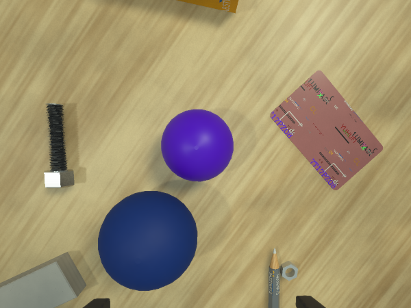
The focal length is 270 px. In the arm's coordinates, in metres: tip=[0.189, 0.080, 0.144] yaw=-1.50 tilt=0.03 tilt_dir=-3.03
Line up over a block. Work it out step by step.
Block: pixel (39, 290)
Where the gripper would land: (205, 214)
Error right in the image ≈ -0.126 m
Error up in the image ≈ -0.053 m
Image right, in the arm's axes = (cos(yaw), sin(yaw)) = (cos(-1.50), sin(-1.50)) = (0.071, -0.997)
Image up, in the arm's axes = (-sin(yaw), cos(yaw)) = (0.997, 0.071)
Move = error right × image right + error up × image up = -0.126 × (0.071, -0.997) + (-0.053) × (0.997, 0.071) = (-0.062, 0.122) m
Goal = tip + move = (0.189, 0.080) + (-0.062, 0.122) = (0.127, 0.202) m
Distance to move = √((-0.062)² + 0.122²) = 0.137 m
Lined up before the move (within 0.02 m)? 0.137 ≥ 0.02, so no
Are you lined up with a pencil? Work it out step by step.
Pencil: pixel (274, 292)
Where the gripper would land: (205, 214)
Error right in the image ≈ 0.058 m
Error up in the image ≈ -0.064 m
Image right, in the arm's axes = (cos(yaw), sin(yaw)) = (cos(-1.50), sin(-1.50)) = (0.071, -0.997)
Image up, in the arm's axes = (-sin(yaw), cos(yaw)) = (0.997, 0.071)
Move = error right × image right + error up × image up = 0.058 × (0.071, -0.997) + (-0.064) × (0.997, 0.071) = (-0.060, -0.062) m
Goal = tip + move = (0.189, 0.080) + (-0.060, -0.062) = (0.129, 0.018) m
Distance to move = √((-0.060)² + (-0.062)²) = 0.086 m
Lined up (within 0.02 m)? 0.086 ≥ 0.02, so no
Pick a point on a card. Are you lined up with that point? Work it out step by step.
Card: pixel (327, 130)
Where the gripper would land: (205, 214)
Error right in the image ≈ 0.099 m
Error up in the image ≈ 0.071 m
Image right, in the arm's axes = (cos(yaw), sin(yaw)) = (cos(-1.50), sin(-1.50)) = (0.071, -0.997)
Image up, in the arm's axes = (-sin(yaw), cos(yaw)) = (0.997, 0.071)
Move = error right × image right + error up × image up = 0.099 × (0.071, -0.997) + 0.071 × (0.997, 0.071) = (0.078, -0.094) m
Goal = tip + move = (0.189, 0.080) + (0.078, -0.094) = (0.267, -0.014) m
Distance to move = √(0.078² + (-0.094)²) = 0.122 m
Lined up (within 0.02 m)? 0.122 ≥ 0.02, so no
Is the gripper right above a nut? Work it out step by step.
Nut: pixel (292, 273)
Where the gripper would land: (205, 214)
Error right in the image ≈ 0.075 m
Error up in the image ≈ -0.050 m
Image right, in the arm's axes = (cos(yaw), sin(yaw)) = (cos(-1.50), sin(-1.50)) = (0.071, -0.997)
Image up, in the arm's axes = (-sin(yaw), cos(yaw)) = (0.997, 0.071)
Move = error right × image right + error up × image up = 0.075 × (0.071, -0.997) + (-0.050) × (0.997, 0.071) = (-0.045, -0.078) m
Goal = tip + move = (0.189, 0.080) + (-0.045, -0.078) = (0.144, 0.002) m
Distance to move = √((-0.045)² + (-0.078)²) = 0.090 m
Lined up (within 0.02 m)? 0.090 ≥ 0.02, so no
